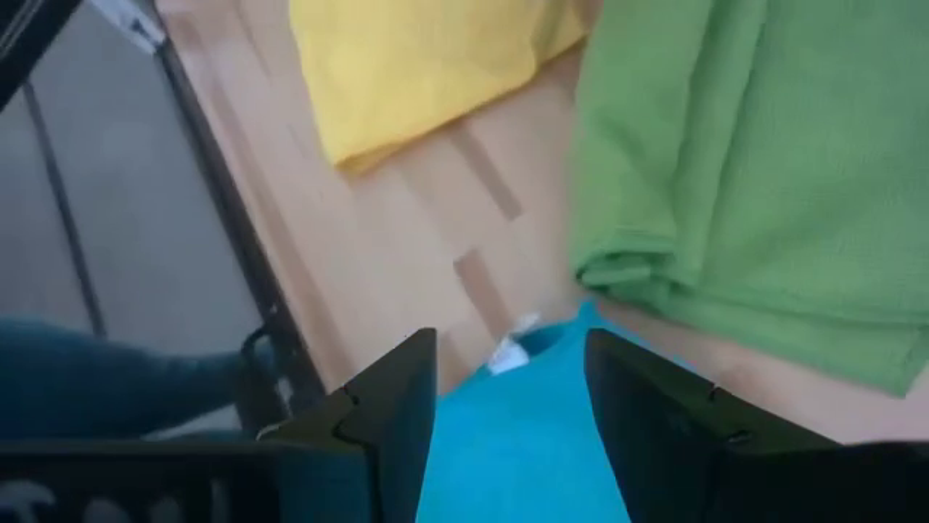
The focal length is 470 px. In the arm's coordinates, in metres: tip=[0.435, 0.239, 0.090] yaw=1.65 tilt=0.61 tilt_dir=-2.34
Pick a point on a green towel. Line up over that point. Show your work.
Green towel: at (749, 154)
Where the gripper would land: (589, 325)
Offset right in the picture ≈ 0.061 m
Offset up in the picture ≈ 0.066 m
Picture right, in the arm's axes = (cos(yaw), sin(yaw)) = (cos(1.65), sin(1.65)) = (-0.079, 0.997)
Picture up, in the arm's axes = (-sin(yaw), cos(yaw)) = (-0.997, -0.079)
Move = offset right · picture right + offset up · picture up = 0.061 · (-0.079, 0.997) + 0.066 · (-0.997, -0.079) = (-0.071, 0.056) m
Goal = tip + move = (0.435, 0.239) + (-0.071, 0.056) = (0.364, 0.295) m
Length of the move = √((-0.071)² + 0.056²) = 0.090 m
Lined up already (within 0.02 m)? 0.090 ≥ 0.02, so no
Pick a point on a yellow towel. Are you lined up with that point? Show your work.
Yellow towel: at (408, 60)
Where the gripper would land: (589, 325)
Offset right in the picture ≈ -0.088 m
Offset up in the picture ≈ 0.133 m
Picture right, in the arm's axes = (cos(yaw), sin(yaw)) = (cos(1.65), sin(1.65)) = (-0.079, 0.997)
Picture up, in the arm's axes = (-sin(yaw), cos(yaw)) = (-0.997, -0.079)
Move = offset right · picture right + offset up · picture up = -0.088 · (-0.079, 0.997) + 0.133 · (-0.997, -0.079) = (-0.126, -0.098) m
Goal = tip + move = (0.435, 0.239) + (-0.126, -0.098) = (0.309, 0.141) m
Length of the move = √((-0.126)² + (-0.098)²) = 0.160 m
Lined up (within 0.02 m)? 0.160 ≥ 0.02, so no
